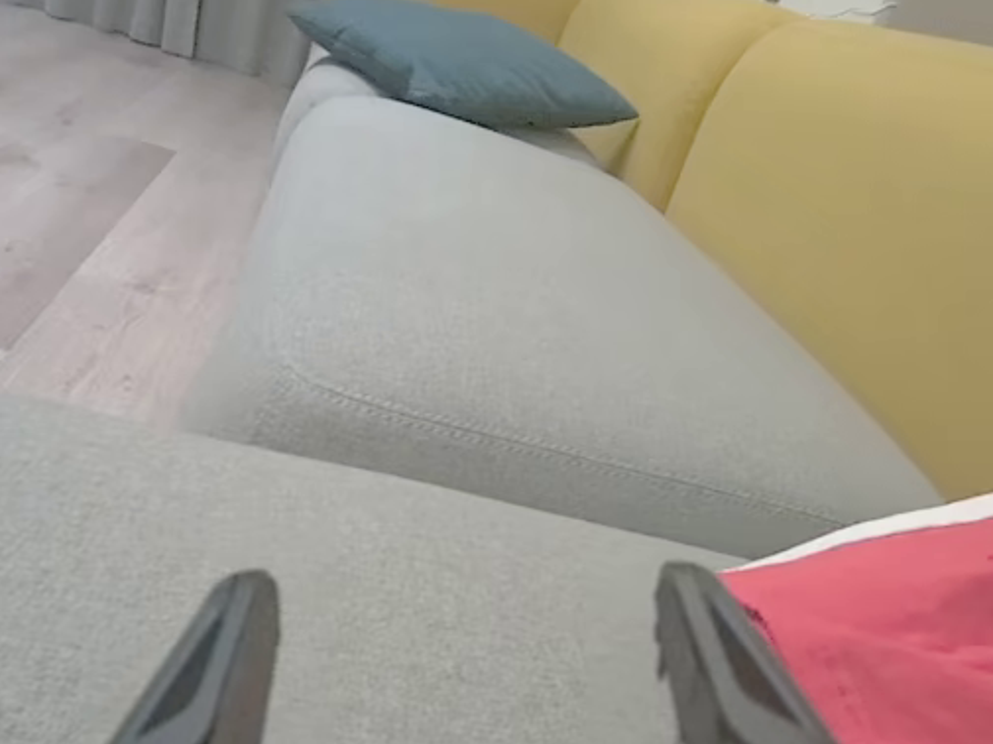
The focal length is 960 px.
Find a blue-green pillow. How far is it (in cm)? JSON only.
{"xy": [455, 62], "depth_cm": 155.1}
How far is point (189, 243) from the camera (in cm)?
170.3
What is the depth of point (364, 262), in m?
0.718
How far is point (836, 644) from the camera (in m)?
0.310
